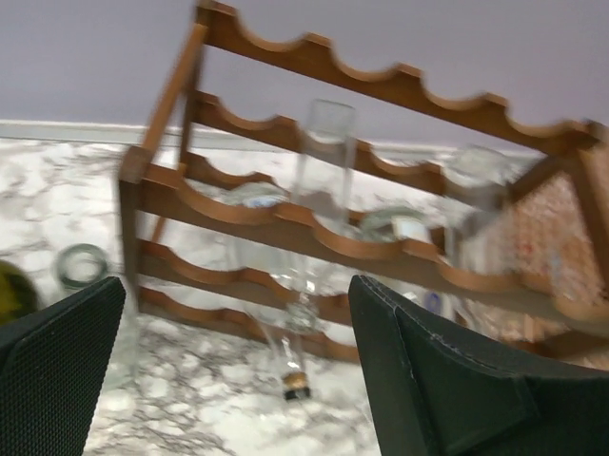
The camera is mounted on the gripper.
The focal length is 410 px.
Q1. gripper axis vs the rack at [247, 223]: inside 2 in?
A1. No

